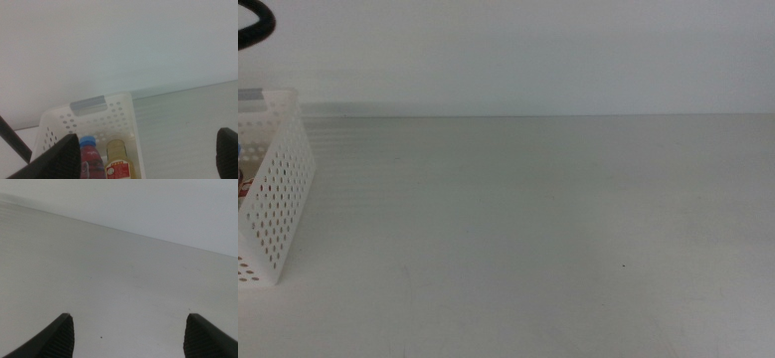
What would it take, sideways and vertically, for the arm to point at the blue-capped bottle seen at (90, 156)?
3.8 inches left, then 7.3 inches down.
Lateral shift needed to align the end effector with the yellowish tea bottle seen at (117, 159)?
2.1 inches left.
Would the gripper still be short of the yellowish tea bottle seen at (117, 159) after advancing 6 inches in the direction it points?
Yes.
